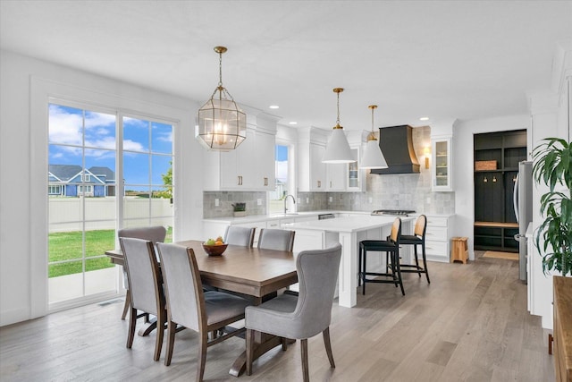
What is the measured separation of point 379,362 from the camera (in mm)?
2639

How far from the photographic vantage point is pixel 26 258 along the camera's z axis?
11.4 ft

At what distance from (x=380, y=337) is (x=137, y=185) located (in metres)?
3.25

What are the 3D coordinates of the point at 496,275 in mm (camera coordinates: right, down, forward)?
(3091, 1247, 5336)

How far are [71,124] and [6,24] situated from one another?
1.28 meters

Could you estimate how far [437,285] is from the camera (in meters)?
4.82

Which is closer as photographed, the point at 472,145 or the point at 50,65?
the point at 50,65

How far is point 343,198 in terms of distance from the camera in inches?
321

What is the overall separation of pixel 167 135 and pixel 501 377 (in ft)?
14.3

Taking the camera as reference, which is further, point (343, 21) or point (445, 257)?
point (445, 257)

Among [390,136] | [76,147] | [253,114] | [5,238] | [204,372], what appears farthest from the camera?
[390,136]

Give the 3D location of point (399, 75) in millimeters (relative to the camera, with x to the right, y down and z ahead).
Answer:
(1245, -1259, 3969)

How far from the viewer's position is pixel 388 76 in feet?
13.1

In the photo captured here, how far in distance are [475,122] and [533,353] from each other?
4.76 meters

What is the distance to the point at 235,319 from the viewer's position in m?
2.47

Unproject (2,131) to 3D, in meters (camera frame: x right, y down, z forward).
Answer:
(-2.59, -0.54, 3.31)

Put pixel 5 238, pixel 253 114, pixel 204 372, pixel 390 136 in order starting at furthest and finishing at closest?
pixel 390 136, pixel 253 114, pixel 5 238, pixel 204 372

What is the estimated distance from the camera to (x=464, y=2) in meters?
2.43

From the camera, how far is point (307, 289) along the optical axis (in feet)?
7.23

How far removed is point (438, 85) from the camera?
4.35 m

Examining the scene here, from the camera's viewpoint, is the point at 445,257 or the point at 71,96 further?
the point at 445,257

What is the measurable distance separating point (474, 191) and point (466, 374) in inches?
207

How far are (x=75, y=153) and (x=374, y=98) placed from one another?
147 inches
